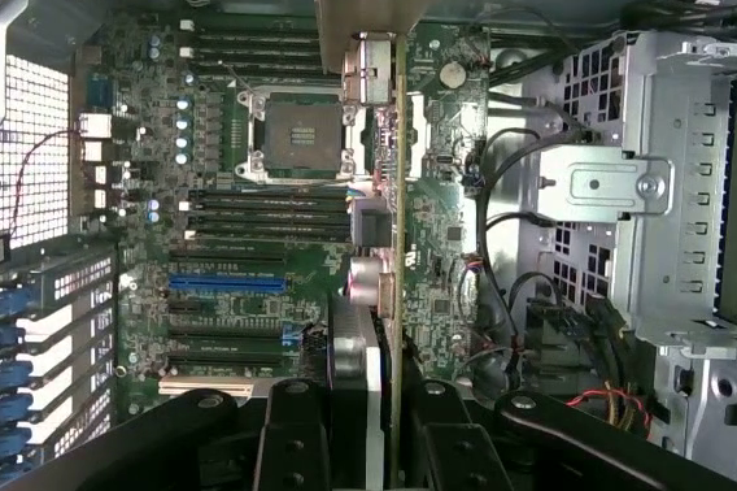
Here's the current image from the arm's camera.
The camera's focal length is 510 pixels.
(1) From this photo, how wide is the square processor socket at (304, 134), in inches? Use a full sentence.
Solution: Edge to edge, the square processor socket at (304, 134) spans 2.3in.
